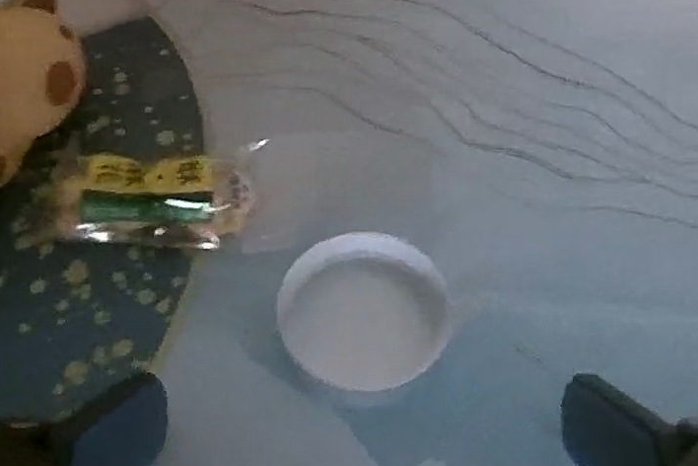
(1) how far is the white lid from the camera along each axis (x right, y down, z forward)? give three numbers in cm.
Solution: -0.1, 2.5, 16.9
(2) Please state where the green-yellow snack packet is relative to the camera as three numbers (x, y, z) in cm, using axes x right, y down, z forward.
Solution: -5.2, -0.3, 17.8
